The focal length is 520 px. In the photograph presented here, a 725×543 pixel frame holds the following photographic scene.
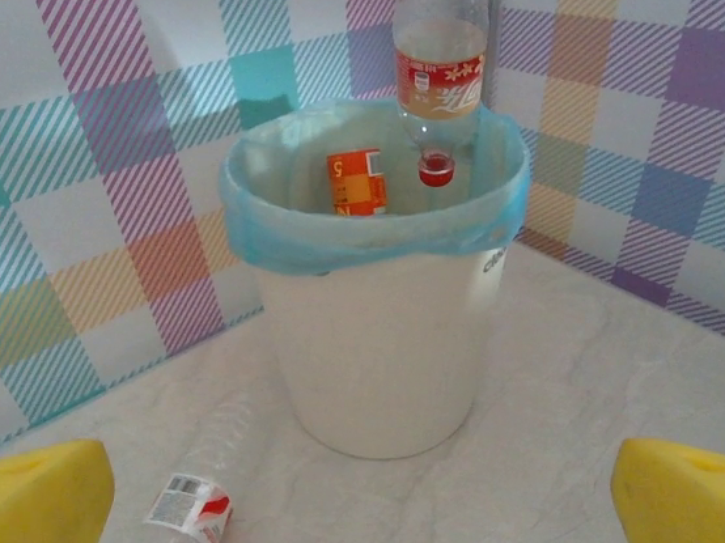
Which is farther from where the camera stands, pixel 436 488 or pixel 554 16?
pixel 554 16

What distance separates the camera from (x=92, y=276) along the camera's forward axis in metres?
0.59

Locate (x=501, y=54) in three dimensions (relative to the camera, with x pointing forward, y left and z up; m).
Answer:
(0.823, -0.224, 0.349)

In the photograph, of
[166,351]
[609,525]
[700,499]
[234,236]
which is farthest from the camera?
[166,351]

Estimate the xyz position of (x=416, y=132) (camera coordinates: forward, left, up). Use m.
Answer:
(0.378, -0.040, 0.102)

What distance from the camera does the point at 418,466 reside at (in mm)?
527

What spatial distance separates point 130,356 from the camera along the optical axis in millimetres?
663

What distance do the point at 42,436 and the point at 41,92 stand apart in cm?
37.7

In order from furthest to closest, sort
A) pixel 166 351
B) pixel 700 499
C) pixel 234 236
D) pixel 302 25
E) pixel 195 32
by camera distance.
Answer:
1. pixel 166 351
2. pixel 302 25
3. pixel 195 32
4. pixel 234 236
5. pixel 700 499

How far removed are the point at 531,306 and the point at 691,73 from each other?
351mm

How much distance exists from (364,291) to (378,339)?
0.06 m

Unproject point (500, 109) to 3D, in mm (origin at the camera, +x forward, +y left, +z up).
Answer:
(868, -233, 274)

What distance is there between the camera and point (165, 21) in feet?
1.73

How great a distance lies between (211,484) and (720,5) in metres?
0.75

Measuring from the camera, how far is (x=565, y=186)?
2.735ft

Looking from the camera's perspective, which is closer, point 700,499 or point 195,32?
point 700,499

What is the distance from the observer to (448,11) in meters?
0.32

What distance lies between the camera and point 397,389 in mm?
460

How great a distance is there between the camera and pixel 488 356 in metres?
0.65

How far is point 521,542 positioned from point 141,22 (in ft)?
2.03

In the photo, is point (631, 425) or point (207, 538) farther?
point (631, 425)

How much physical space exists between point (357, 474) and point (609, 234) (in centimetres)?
55.2

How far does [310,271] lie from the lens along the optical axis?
14.68 inches
